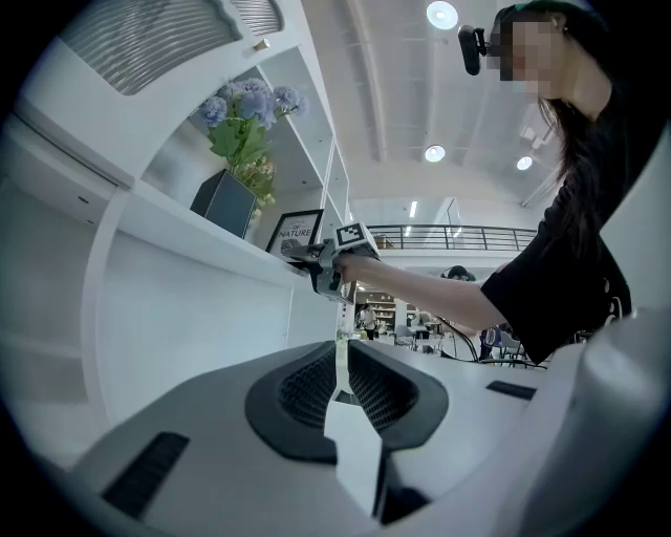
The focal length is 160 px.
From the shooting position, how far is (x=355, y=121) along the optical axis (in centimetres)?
380.3

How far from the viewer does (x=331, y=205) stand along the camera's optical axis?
623 millimetres

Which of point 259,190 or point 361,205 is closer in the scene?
point 259,190

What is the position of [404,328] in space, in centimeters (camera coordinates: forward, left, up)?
(369.6, -166.3, -163.6)

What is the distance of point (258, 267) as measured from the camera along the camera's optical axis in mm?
342

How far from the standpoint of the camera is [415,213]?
221.45 inches

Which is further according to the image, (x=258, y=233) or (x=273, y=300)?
(x=273, y=300)

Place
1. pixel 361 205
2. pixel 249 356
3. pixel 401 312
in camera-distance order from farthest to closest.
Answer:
1. pixel 361 205
2. pixel 401 312
3. pixel 249 356

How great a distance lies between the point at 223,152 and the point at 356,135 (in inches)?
227.00

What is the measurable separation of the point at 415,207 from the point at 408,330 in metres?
4.387

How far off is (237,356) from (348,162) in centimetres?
643.7

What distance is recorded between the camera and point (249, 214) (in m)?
0.278

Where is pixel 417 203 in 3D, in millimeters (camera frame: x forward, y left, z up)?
(5359, -2956, 2271)

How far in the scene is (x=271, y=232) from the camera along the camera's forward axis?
51.9cm

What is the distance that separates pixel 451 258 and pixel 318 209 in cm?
445.6

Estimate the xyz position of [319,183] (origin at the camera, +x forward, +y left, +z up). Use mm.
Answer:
(504, 66, 279)

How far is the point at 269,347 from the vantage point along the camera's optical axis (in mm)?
592

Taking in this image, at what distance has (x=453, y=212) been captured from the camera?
4.848 m

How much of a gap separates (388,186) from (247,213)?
5.762 meters

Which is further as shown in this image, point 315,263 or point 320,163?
point 320,163

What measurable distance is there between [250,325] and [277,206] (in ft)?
1.464

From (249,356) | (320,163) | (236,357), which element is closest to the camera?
(236,357)

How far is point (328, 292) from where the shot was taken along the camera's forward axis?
0.295m
